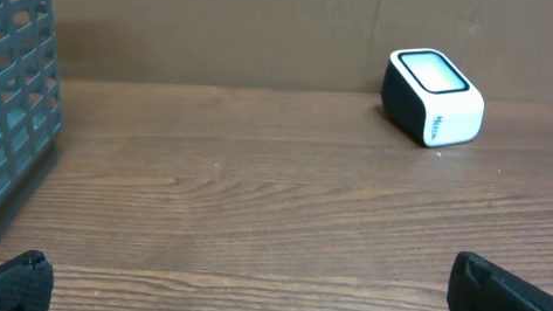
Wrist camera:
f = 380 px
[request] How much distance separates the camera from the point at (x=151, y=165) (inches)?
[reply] 16.3 inches
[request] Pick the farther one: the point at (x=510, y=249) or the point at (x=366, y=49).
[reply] the point at (x=366, y=49)
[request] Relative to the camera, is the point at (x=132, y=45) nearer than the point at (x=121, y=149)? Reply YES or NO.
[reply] NO
